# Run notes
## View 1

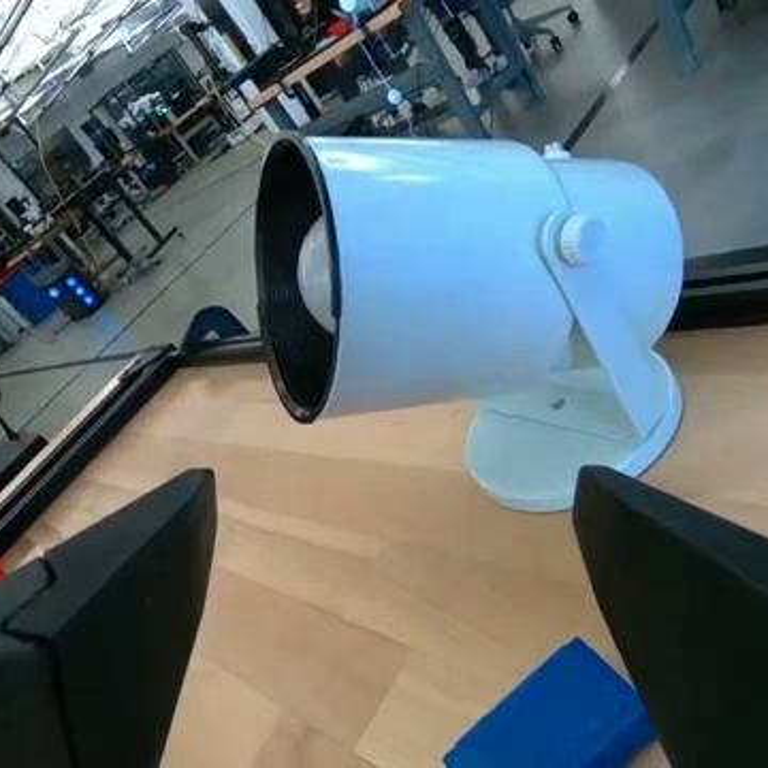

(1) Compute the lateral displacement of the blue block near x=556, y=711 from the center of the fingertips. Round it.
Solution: right 6 cm
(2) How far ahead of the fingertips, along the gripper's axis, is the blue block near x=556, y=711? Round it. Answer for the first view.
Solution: 7 cm
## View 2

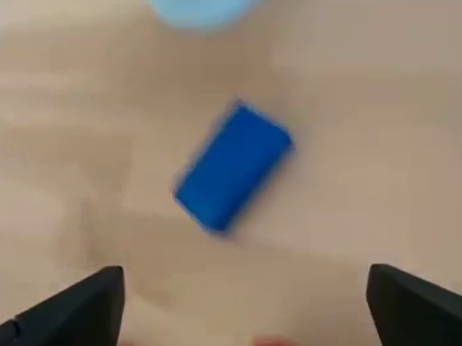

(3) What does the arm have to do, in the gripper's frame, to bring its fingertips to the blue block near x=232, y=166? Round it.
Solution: left 0 cm / up 0 cm / forward 11 cm
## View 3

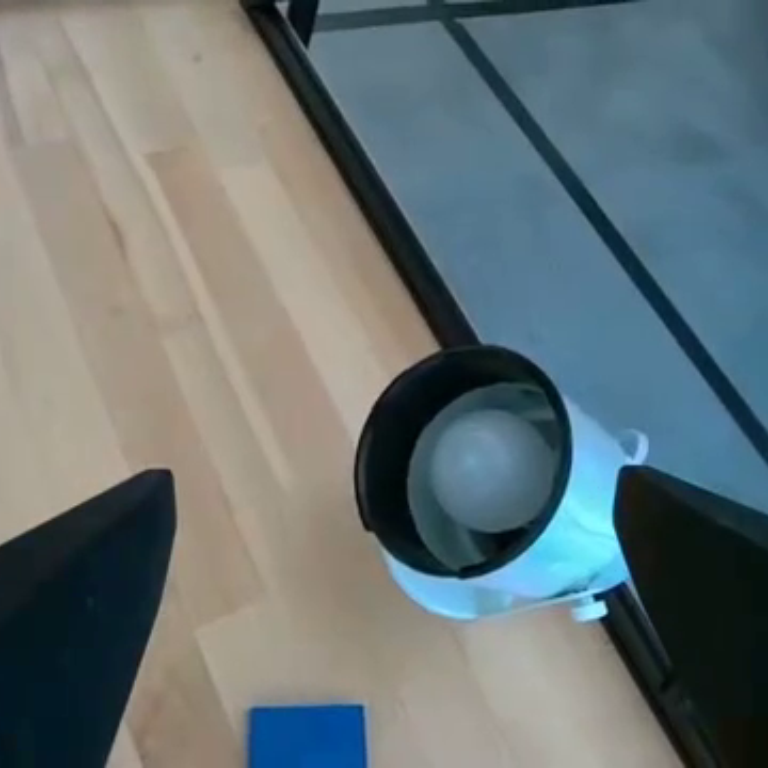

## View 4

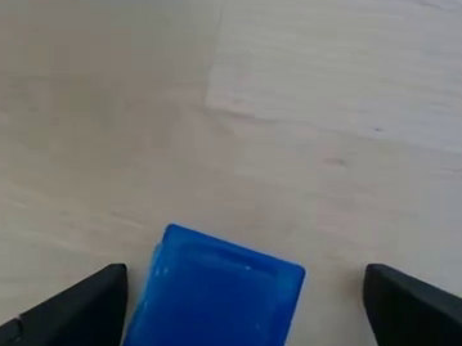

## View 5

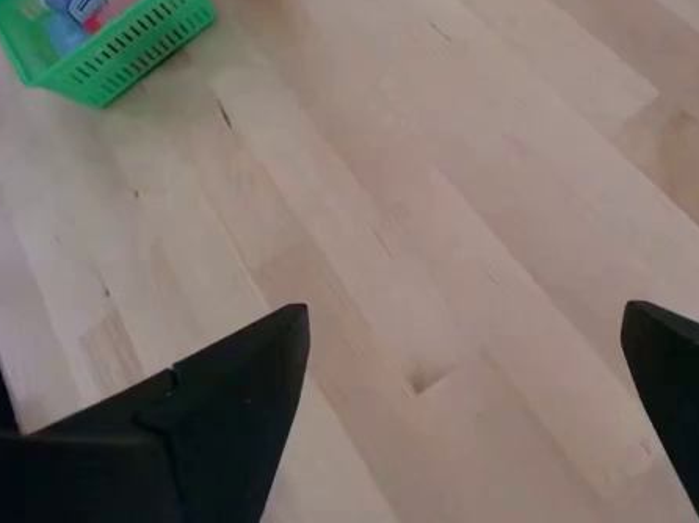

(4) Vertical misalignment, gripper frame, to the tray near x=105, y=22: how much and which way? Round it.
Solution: up 7 cm
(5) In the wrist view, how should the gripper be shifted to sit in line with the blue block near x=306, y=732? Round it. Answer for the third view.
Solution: left 3 cm / down 25 cm
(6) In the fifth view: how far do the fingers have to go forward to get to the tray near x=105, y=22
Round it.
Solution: 31 cm
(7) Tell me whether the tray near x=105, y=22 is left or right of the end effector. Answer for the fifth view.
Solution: left
